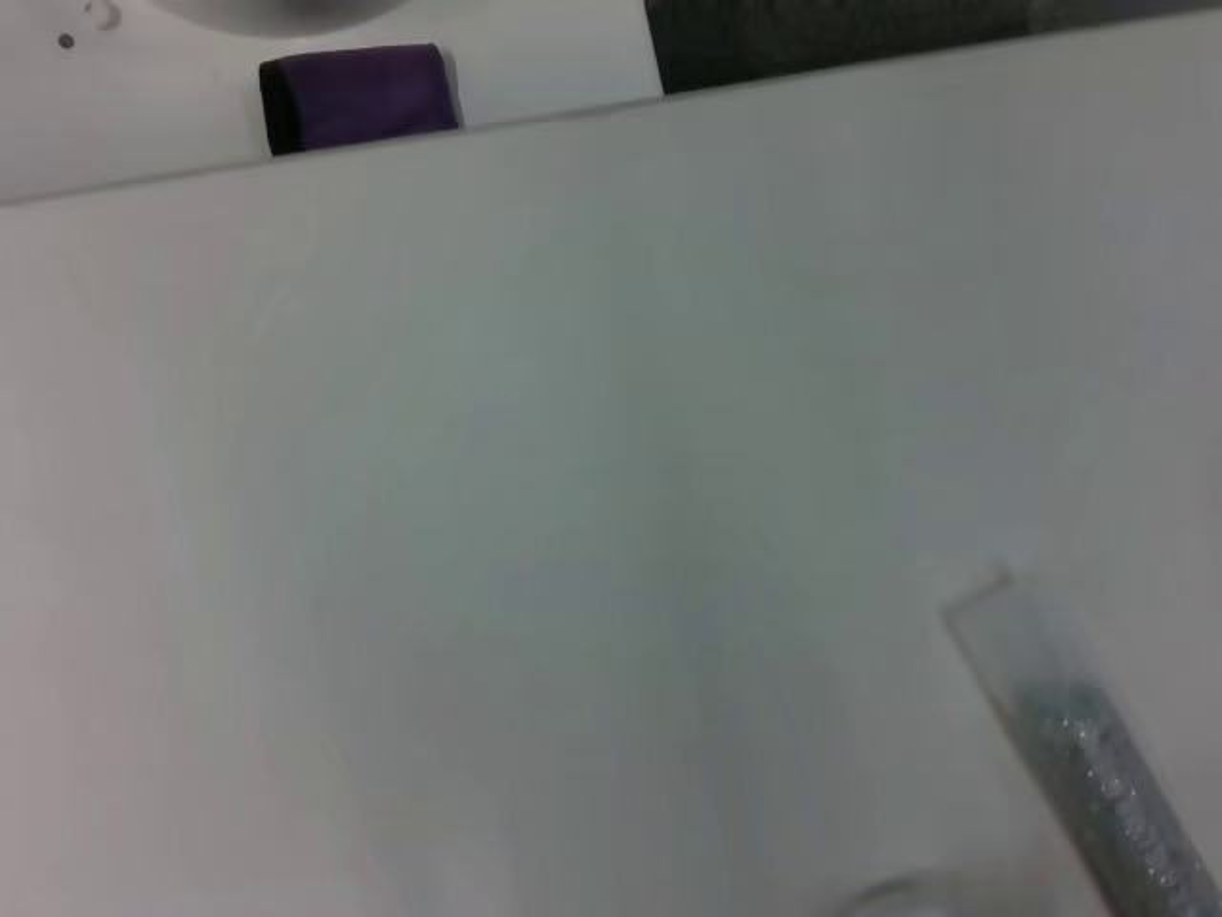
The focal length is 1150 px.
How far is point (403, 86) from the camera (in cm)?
66.7
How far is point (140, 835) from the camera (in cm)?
16.0
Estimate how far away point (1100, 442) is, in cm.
19.3
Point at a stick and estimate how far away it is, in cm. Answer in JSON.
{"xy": [1098, 765], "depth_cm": 17.9}
